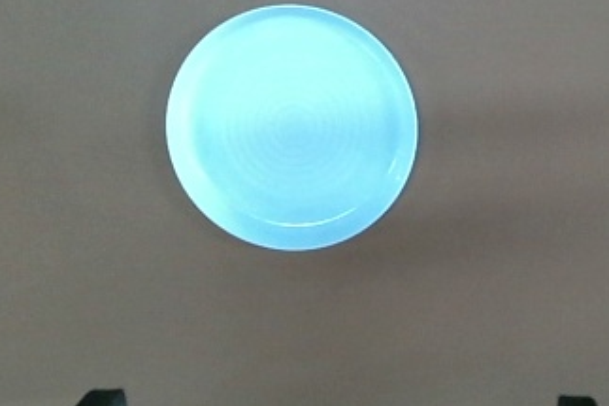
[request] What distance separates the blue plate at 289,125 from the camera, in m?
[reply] 0.549 metres
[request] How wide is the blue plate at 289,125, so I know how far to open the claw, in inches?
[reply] 7.3 inches
